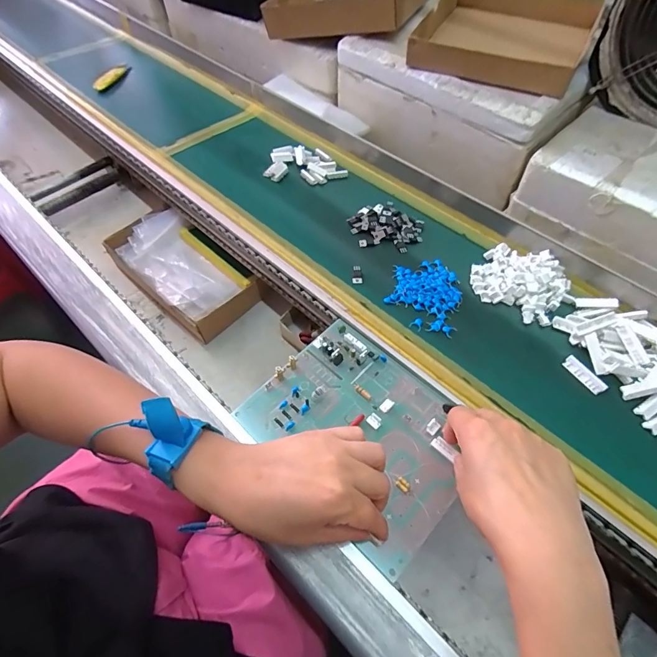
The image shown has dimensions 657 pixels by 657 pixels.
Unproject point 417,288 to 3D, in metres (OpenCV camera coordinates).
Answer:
(0.092, -0.041, 0.418)

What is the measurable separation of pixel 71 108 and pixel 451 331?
0.70 metres

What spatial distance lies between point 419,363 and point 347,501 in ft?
0.55

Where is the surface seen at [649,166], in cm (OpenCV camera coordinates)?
(35.7, -18.0, 44.7)

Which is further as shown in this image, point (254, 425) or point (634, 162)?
point (634, 162)

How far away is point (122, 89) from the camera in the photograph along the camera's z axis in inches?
26.53

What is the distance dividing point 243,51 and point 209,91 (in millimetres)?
111

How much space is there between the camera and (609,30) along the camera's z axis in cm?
45.5

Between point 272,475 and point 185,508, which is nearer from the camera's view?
point 272,475

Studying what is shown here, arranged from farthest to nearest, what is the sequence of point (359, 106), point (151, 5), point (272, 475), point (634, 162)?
point (151, 5), point (359, 106), point (634, 162), point (272, 475)

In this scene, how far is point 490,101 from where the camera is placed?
48.3cm

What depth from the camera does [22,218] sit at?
0.50 m

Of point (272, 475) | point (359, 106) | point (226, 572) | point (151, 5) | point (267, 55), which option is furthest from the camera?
point (151, 5)

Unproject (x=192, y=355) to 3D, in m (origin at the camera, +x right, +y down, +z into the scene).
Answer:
(-0.173, 0.034, 0.513)

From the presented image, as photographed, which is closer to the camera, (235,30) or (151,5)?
(235,30)

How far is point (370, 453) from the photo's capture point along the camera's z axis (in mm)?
290

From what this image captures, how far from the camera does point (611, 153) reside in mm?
464

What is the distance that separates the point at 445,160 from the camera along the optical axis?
22.62 inches

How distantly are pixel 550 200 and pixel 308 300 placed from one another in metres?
0.32

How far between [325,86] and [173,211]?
317 mm

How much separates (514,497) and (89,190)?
2.391 ft

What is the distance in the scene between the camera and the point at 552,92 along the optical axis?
477mm

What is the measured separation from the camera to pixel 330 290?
427 mm
